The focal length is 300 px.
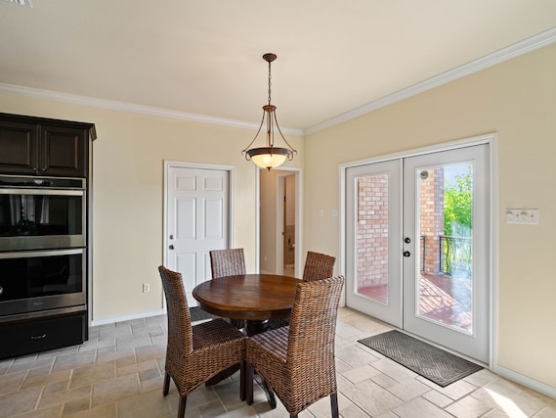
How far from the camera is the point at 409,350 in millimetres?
2989

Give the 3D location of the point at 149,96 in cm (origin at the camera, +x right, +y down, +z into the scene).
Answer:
(-147, -128, 341)

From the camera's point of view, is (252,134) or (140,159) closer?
(140,159)

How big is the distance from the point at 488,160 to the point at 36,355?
175 inches

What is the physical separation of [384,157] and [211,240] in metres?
2.51

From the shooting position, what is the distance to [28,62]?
2.59 m

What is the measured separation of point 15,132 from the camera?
8.71 ft

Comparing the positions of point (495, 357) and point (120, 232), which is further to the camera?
point (120, 232)

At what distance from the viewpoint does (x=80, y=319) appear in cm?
292

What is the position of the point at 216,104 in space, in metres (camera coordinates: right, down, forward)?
(-0.76, -1.28, 3.68)

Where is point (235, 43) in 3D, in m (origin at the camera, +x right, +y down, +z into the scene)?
(-0.34, -1.29, 2.36)

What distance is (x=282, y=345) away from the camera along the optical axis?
6.61ft

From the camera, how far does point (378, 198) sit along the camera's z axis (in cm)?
380

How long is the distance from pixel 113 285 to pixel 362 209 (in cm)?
325

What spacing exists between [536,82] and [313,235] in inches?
122

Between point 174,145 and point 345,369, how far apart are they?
3.24m

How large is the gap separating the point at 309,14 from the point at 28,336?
3.57m

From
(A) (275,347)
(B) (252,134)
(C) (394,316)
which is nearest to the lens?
(A) (275,347)

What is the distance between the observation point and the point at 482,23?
2.18 m

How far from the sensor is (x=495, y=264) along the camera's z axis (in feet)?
8.65

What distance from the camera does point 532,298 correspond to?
2427mm

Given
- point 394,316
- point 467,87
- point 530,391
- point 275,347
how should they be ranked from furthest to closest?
point 394,316
point 467,87
point 530,391
point 275,347

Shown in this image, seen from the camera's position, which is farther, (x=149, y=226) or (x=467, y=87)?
(x=149, y=226)
